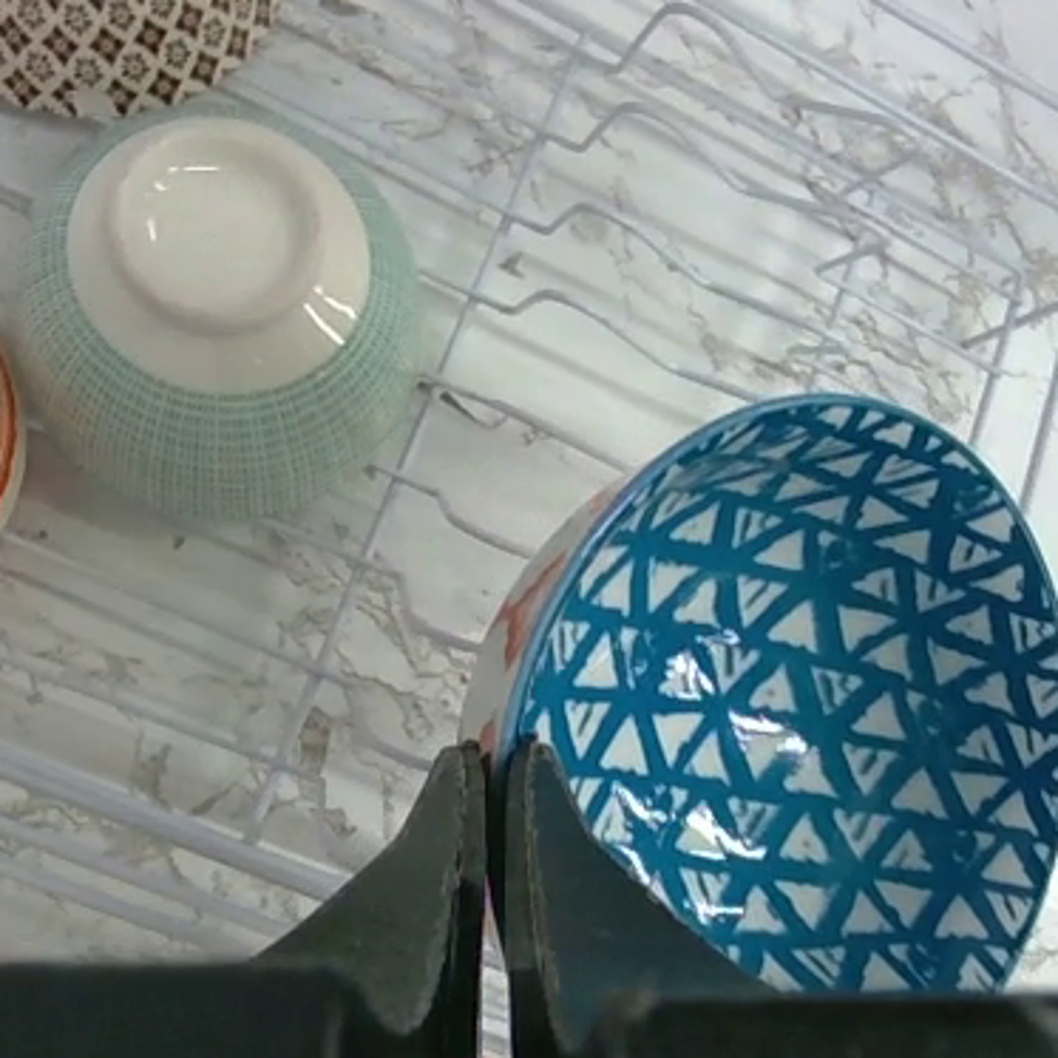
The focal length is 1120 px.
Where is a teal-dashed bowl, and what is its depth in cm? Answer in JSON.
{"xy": [202, 455], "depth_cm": 27.4}
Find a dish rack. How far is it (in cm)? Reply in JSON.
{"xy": [696, 182], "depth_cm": 38.3}
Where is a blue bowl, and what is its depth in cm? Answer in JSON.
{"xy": [795, 679], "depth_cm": 21.6}
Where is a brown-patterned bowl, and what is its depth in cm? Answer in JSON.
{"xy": [83, 29], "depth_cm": 28.2}
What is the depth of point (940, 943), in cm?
19.9
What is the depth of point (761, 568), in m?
0.207
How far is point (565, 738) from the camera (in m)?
0.201
